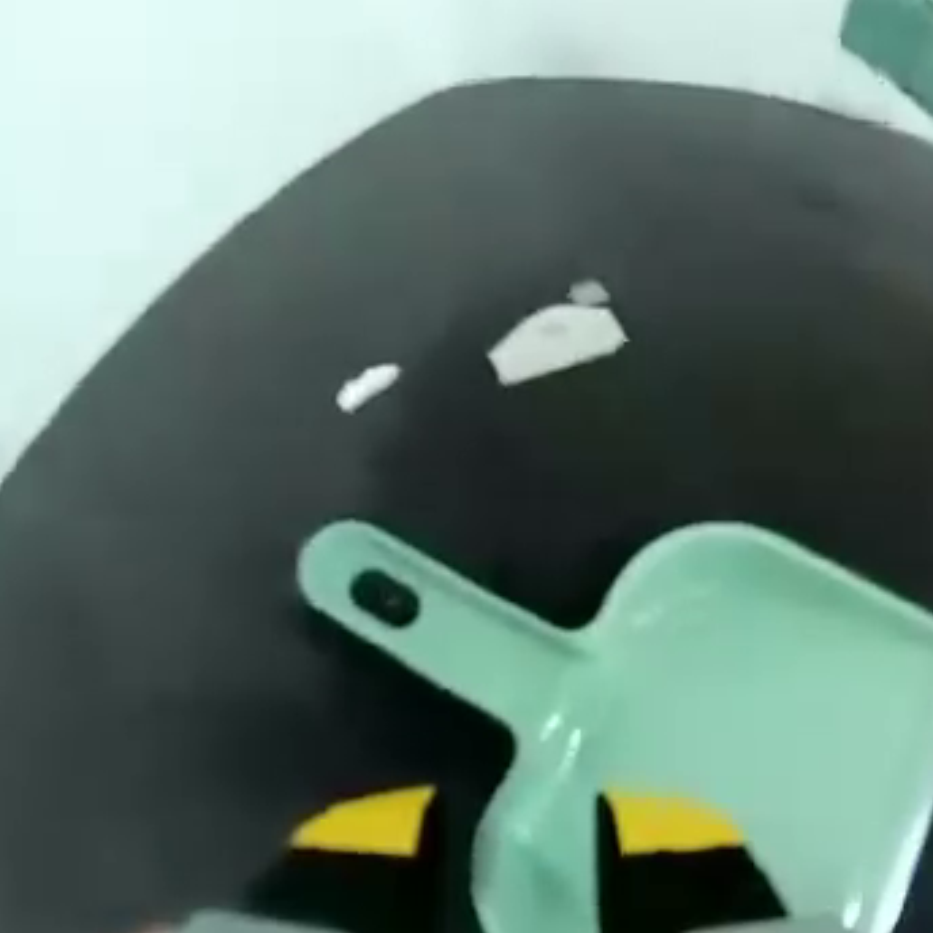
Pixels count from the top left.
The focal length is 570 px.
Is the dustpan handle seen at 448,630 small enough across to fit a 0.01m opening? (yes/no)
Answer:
No.
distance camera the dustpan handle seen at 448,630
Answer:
0.145m or so.
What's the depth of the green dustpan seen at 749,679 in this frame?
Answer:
Estimated at 0.153m.
